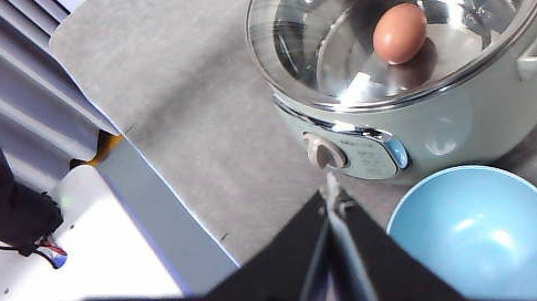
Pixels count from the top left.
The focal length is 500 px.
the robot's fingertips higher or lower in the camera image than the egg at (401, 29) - lower
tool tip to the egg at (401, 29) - 30.3 cm
